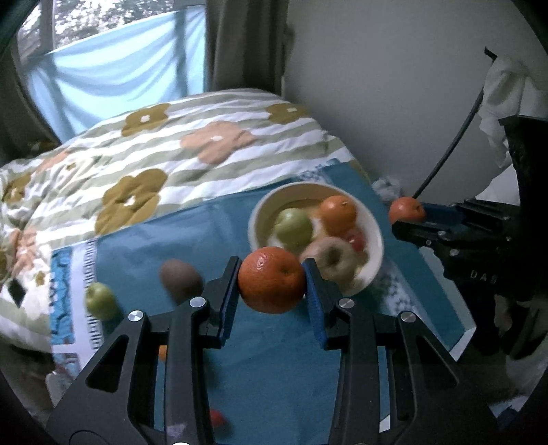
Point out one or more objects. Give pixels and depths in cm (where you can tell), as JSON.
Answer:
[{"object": "cream bowl", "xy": [374, 224], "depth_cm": 30.7}, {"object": "pale ring-shaped fruit", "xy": [330, 255]}, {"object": "black cable", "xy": [446, 154]}, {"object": "green apple", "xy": [101, 301]}, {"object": "white wall", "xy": [393, 102], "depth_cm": 67.8}]

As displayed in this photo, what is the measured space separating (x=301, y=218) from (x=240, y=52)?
1.28m

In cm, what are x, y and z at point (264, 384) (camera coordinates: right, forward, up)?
(-1.0, 18.2, -20.3)

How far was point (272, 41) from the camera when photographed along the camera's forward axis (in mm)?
1054

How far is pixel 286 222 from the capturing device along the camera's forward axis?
27.4 centimetres

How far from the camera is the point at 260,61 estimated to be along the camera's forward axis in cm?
115.5

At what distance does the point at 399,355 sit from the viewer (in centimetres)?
4.9

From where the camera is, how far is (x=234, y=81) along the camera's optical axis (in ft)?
3.93

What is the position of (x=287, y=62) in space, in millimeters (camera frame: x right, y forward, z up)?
(98, 1134, 966)

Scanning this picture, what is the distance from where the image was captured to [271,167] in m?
0.70

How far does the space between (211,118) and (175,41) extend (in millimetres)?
746

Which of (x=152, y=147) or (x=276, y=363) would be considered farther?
(x=152, y=147)

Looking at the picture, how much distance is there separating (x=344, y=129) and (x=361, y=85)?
260 millimetres

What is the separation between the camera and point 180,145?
72.7 cm

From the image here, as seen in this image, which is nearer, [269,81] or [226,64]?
[226,64]

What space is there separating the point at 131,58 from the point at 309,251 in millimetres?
1487

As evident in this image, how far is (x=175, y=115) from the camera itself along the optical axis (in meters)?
0.87

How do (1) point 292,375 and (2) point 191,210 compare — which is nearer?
(1) point 292,375
